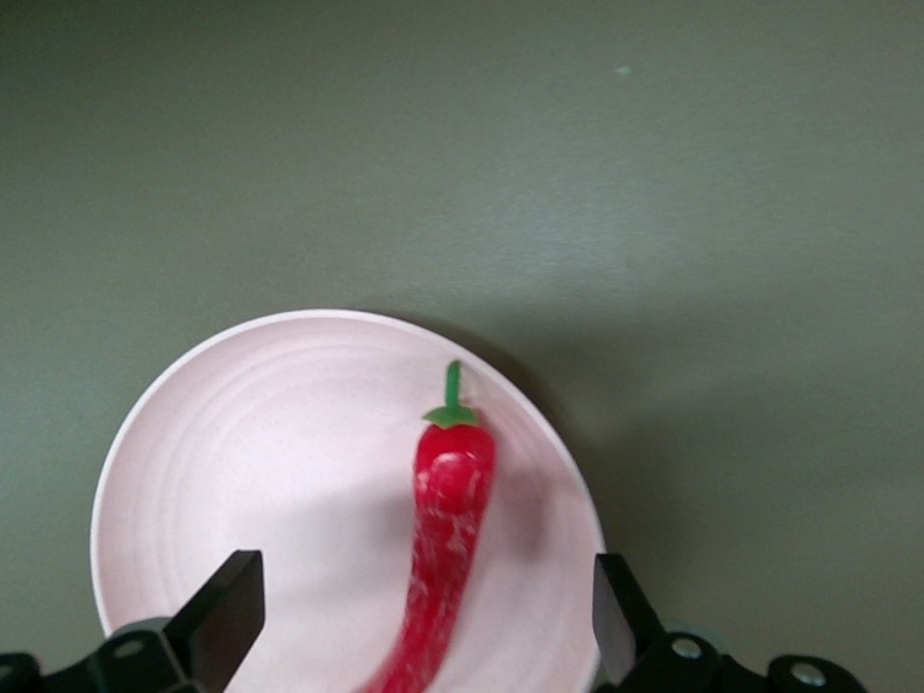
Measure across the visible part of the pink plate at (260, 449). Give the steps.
Real size ~ 18.5 cm
Edges: (94, 501), (591, 501)
Size in pixels = 591 - 94 = 497 px
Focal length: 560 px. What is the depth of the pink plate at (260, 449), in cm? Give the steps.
Depth = focal length * real size / size in pixels = 560 * 18.5 / 497 = 20.8 cm
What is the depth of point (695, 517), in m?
0.211
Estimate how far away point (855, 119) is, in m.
0.192
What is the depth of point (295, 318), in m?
0.201
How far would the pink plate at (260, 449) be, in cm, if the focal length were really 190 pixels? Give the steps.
Depth = focal length * real size / size in pixels = 190 * 18.5 / 497 = 7.1 cm
